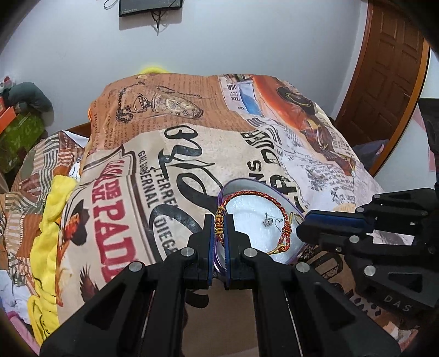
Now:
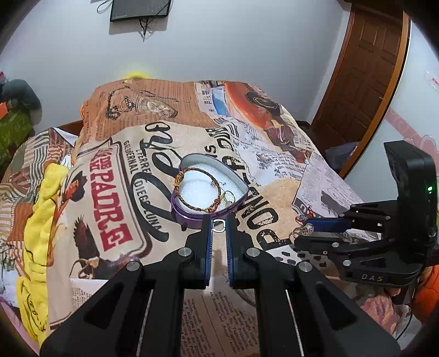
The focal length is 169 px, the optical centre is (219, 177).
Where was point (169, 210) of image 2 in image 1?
hidden
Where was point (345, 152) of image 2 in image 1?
[371, 151]
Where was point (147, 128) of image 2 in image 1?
[167, 133]
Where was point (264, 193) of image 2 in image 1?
hidden
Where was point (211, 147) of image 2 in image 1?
[256, 163]
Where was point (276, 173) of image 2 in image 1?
[333, 198]
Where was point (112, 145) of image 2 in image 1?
[124, 155]
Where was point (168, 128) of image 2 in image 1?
[195, 134]
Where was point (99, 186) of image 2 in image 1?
[106, 228]
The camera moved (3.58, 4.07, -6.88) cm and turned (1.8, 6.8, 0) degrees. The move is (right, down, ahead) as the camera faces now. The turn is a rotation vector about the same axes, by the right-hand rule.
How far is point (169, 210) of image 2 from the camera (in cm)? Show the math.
In image 1: hidden, so can't triangulate
Estimated depth ≈ 20.9 cm
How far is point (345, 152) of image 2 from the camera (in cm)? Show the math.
In image 1: (371, 151)
Lens distortion: too large to triangulate
Estimated depth ≈ 132.5 cm
